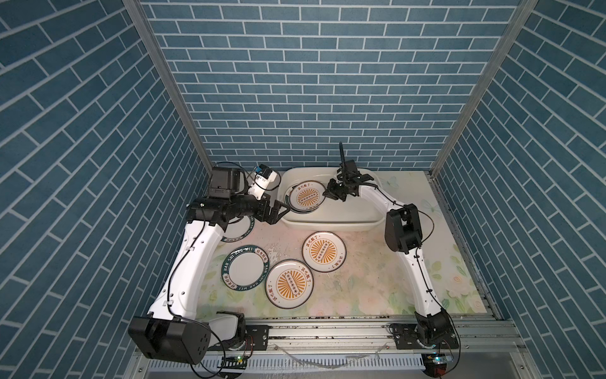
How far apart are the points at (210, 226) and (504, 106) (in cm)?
101.9
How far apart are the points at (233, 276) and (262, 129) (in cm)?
64.0
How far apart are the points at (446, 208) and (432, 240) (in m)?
0.621
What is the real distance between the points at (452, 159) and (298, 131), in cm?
75.8
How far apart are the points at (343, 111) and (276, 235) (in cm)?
60.8
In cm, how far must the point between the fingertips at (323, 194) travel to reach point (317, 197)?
2.9
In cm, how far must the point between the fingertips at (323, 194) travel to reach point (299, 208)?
12.8
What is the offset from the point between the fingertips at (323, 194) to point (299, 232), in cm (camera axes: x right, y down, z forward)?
-10.3, 16.5, -7.4
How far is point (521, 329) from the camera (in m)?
0.754
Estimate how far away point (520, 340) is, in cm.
75.8
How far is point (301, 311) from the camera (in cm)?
80.8
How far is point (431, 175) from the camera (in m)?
1.267
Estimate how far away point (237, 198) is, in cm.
59.6
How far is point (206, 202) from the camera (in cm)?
49.7
